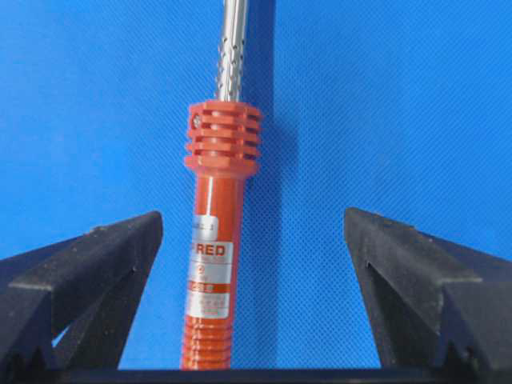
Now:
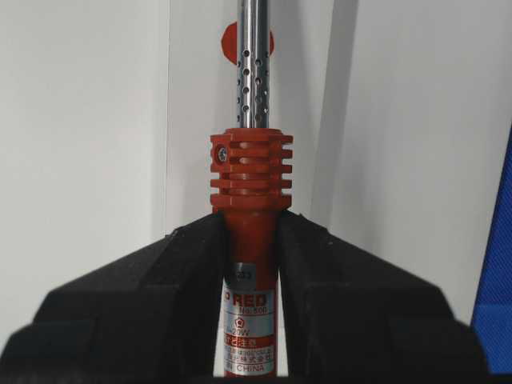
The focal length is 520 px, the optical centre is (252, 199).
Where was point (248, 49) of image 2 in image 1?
moved
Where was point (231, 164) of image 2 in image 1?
moved
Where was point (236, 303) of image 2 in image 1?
moved
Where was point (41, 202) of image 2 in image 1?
out of view
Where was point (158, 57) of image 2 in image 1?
out of view
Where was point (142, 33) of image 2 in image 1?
out of view
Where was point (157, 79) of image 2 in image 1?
out of view
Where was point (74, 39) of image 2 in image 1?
out of view
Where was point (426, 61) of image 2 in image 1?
out of view
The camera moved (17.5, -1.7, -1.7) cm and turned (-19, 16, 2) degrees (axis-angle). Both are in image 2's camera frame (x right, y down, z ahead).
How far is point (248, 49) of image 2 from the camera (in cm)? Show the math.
Match in image 1: it moved, so can't triangulate
Depth by eye ≈ 15.1 cm
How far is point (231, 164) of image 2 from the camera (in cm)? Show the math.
Match in image 1: it moved, so can't triangulate
Depth by eye ≈ 14.7 cm
